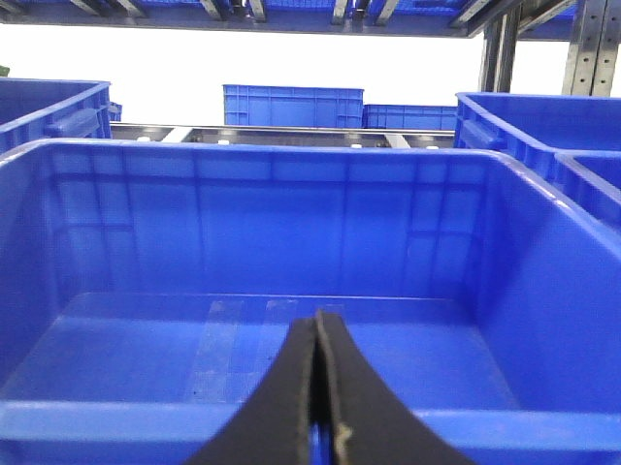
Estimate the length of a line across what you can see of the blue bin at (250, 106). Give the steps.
Actual size: about 30.9 cm
Edges: (224, 104), (362, 109)
Size in the image = sqrt((362 - 224)^2 + (109 - 104)^2) = 138 px
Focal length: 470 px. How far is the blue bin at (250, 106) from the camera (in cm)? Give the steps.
Distance = focal length * actual size / size in the image = 470 * 30.9 / 138 = 105.2 cm
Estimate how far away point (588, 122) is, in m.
0.671
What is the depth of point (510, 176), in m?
0.377
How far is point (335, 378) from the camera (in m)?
0.084
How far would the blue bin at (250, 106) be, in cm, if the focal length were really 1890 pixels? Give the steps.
Distance = focal length * actual size / size in the image = 1890 * 30.9 / 138 = 423.2 cm
